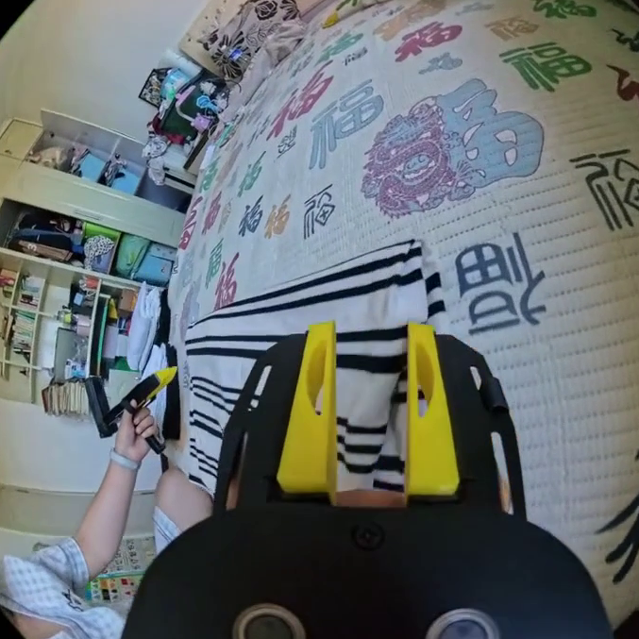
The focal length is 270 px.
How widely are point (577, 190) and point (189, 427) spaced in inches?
35.22

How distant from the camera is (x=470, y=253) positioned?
0.203 metres

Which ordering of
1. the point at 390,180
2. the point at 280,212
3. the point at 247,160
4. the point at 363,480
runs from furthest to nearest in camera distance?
the point at 247,160
the point at 280,212
the point at 390,180
the point at 363,480

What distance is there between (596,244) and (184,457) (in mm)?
961

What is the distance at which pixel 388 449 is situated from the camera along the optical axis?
214 millimetres

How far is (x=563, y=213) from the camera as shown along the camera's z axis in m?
0.149

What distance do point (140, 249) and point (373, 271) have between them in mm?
3257

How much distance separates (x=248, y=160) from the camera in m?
0.704

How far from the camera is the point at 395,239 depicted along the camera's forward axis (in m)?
0.262

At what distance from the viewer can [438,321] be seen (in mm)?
212

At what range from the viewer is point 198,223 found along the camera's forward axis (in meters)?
0.979

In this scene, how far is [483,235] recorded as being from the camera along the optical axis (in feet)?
0.645

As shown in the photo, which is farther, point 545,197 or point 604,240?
point 545,197

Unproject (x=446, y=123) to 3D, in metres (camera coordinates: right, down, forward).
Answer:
(0.138, -0.239, 0.243)

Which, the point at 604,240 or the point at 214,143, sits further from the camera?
the point at 214,143

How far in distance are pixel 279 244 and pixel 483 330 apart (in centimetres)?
34.7

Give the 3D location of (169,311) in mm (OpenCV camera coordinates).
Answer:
(-624, -40, 1031)

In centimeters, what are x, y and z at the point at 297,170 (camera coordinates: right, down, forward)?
(-4.9, -27.5, 45.8)

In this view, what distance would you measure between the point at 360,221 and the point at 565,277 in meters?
0.231

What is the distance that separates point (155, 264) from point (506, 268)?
3.410 m

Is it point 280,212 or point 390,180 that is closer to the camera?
point 390,180

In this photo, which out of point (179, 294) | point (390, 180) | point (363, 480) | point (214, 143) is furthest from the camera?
point (214, 143)

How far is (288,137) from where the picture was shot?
537 millimetres
